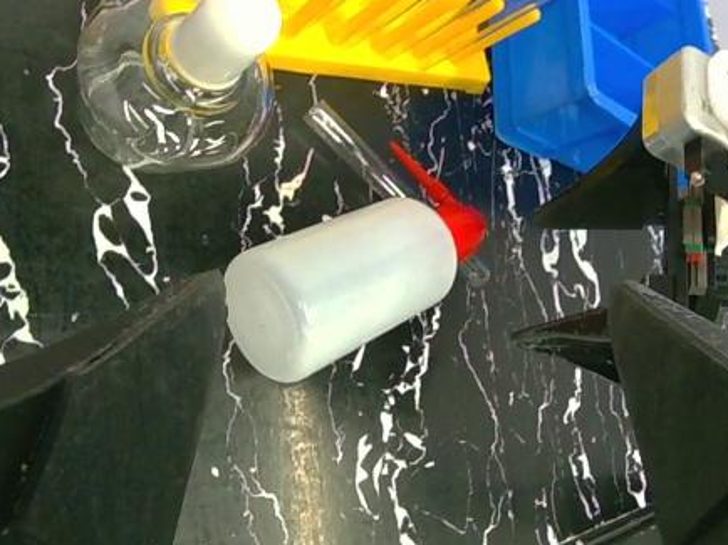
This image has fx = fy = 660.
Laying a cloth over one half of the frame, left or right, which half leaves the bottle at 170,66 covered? Left.
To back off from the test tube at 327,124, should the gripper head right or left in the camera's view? Right.
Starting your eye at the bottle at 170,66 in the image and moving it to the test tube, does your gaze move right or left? Right.
